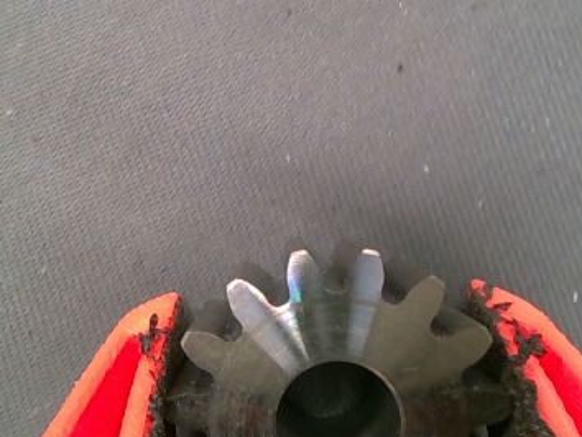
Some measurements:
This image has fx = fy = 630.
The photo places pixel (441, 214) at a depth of 10.2 cm.
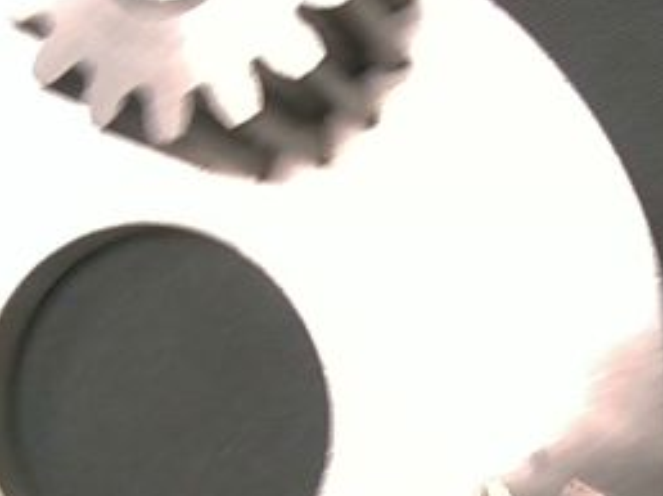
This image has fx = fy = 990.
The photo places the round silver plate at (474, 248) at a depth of 13.0 cm.
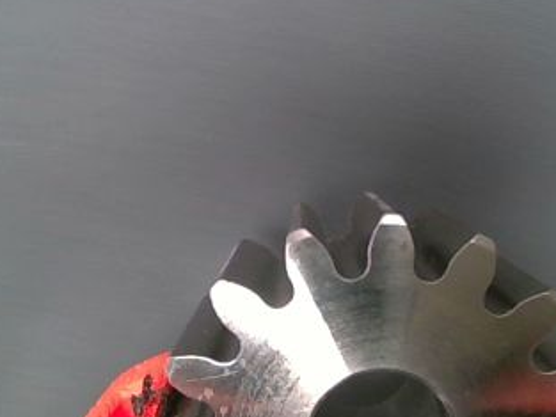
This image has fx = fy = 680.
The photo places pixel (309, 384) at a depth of 7.3 cm.
